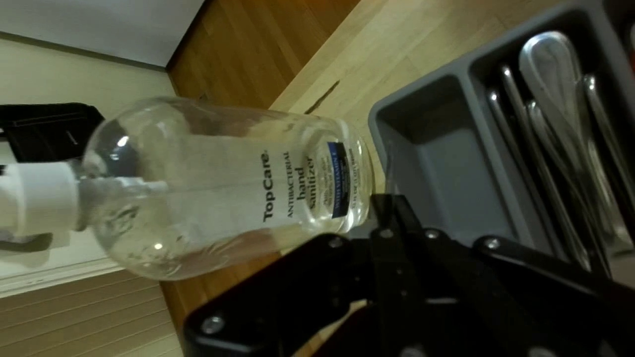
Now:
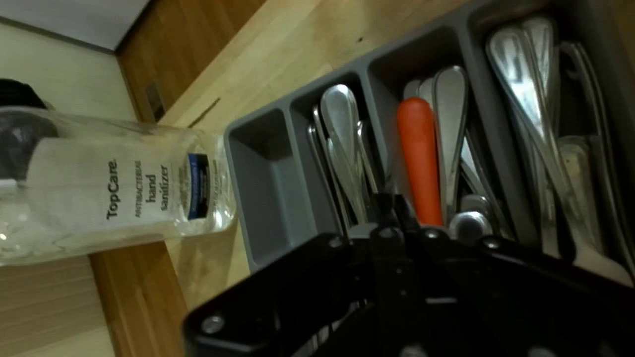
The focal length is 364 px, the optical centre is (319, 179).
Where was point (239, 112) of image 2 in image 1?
[366, 93]
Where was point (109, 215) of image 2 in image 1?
[265, 216]
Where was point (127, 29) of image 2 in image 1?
[177, 45]
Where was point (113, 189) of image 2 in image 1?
[268, 186]
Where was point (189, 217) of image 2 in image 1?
[333, 215]
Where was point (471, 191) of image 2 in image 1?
out of view
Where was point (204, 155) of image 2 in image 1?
[341, 144]
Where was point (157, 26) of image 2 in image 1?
[204, 38]
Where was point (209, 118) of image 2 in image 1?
[326, 105]
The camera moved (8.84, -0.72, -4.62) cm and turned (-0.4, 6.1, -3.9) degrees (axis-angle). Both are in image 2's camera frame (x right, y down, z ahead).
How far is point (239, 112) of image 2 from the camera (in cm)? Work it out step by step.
Same point in image 1: (366, 93)
Lens distortion: small
Without the rotation = (366, 93) rotated by (0.4, -6.1, 3.9) degrees = (333, 93)
Disparity in x = 333 - 239 = 94 px
Pixels from centre = 333 - 319 = 14 px
Depth = (focal length · move right - pixels from centre · move ahead) / disparity = (364 · 8.84 - 14 · (-4.62)) / 94 = (3217.76 - (-64.68)) / 94 = 3282.44 / 94 = 34.9 cm
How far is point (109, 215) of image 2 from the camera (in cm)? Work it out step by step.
Same point in image 1: (265, 216)
Lens distortion: small
Without the rotation = (265, 216) rotated by (0.4, -6.1, 3.9) degrees = (222, 209)
Disparity in x = 222 - 109 = 113 px
Pixels from centre = 222 - 319 = -97 px
Depth = (focal length · move right - pixels from centre · move ahead) / disparity = (364 · 8.84 - (-97) · (-4.62)) / 113 = (3217.76 - 448.14) / 113 = 2769.62 / 113 = 24.5 cm
